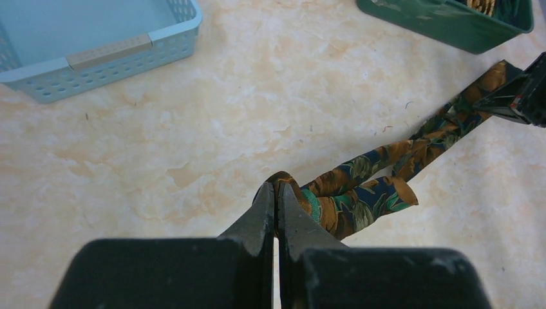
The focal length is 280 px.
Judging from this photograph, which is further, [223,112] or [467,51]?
[467,51]

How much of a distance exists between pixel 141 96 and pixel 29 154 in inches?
5.35

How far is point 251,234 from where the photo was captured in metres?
0.08

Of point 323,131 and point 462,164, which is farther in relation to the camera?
point 462,164

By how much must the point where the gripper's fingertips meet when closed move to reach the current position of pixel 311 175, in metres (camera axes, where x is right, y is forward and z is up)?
(0.049, 0.245, -0.010)

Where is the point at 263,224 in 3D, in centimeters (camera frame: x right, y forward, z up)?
(-0.5, 9.1, -2.3)

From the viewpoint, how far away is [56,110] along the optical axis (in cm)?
32.5

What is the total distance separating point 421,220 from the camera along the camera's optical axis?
0.42m

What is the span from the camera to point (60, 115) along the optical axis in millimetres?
325

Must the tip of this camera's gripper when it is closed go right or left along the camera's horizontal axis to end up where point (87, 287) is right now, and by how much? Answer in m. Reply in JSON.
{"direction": "left", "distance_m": 0.020}

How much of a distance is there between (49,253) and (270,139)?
283 mm

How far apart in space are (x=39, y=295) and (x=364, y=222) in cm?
36.3

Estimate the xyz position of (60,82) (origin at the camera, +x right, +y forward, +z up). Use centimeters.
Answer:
(-23.3, 29.6, 7.7)

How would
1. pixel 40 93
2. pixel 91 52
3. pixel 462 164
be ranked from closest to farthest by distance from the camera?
pixel 91 52 → pixel 40 93 → pixel 462 164

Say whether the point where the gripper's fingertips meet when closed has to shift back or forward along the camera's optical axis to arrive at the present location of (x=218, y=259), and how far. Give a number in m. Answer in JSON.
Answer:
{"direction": "back", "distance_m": 0.117}

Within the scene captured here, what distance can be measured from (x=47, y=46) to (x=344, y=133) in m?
0.41

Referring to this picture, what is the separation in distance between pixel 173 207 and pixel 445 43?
55.7 cm

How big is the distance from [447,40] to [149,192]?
22.43 inches

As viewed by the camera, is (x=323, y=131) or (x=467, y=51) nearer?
(x=323, y=131)

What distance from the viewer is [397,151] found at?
40.9cm

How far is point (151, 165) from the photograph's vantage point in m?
0.34

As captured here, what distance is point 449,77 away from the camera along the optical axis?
0.51 metres

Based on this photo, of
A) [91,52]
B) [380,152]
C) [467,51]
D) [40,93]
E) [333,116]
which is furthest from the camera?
[467,51]

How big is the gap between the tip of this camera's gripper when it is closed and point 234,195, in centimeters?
21.9

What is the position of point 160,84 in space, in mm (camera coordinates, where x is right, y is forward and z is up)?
(-154, 365, 93)

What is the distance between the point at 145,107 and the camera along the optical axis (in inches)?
13.90

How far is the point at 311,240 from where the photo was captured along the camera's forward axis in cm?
7.9
